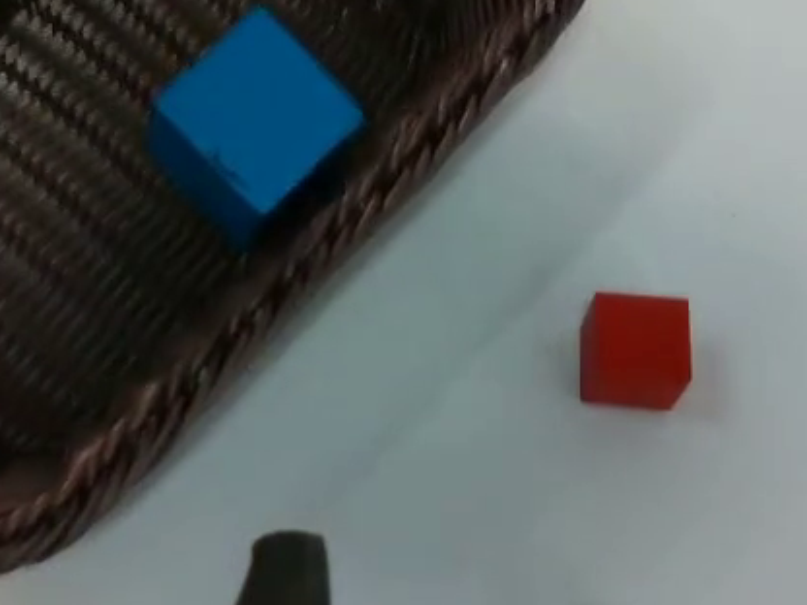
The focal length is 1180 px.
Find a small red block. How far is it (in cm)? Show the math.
Position in the image: (635, 336)
Edge pixels: (632, 406), (640, 295)
Span in pixels = √((640 − 632)² + (406 − 295)²) = 111 px
True span ≈ 3.7 cm
Distance from the camera = focal length × true span ÷ span in pixels = 1180 × 3.7 ÷ 111 = 39.3 cm
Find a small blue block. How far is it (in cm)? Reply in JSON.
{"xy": [257, 117], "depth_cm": 37.7}
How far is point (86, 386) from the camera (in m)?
0.40
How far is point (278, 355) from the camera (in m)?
0.41
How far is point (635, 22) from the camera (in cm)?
46.7
